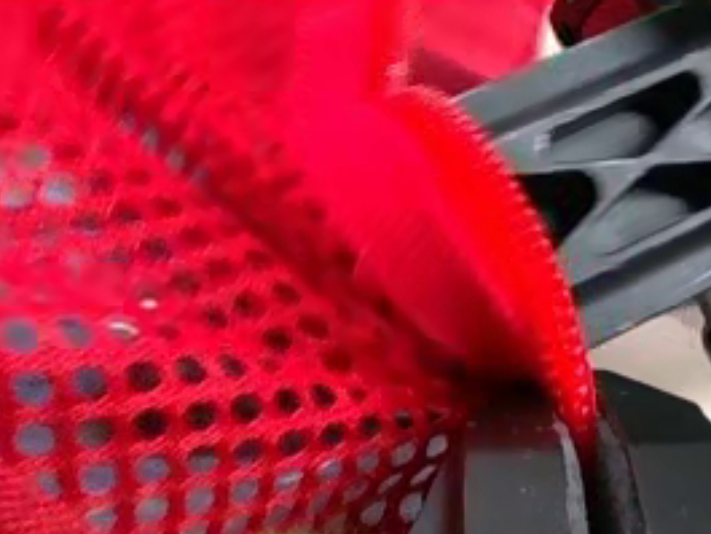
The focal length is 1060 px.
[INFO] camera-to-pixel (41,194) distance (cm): 11.2
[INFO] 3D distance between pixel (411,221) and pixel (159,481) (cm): 3.2
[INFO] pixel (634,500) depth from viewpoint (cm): 6.9
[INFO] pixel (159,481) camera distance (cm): 9.1
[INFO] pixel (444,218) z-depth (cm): 9.4
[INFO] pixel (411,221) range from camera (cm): 9.7
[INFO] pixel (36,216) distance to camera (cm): 11.0
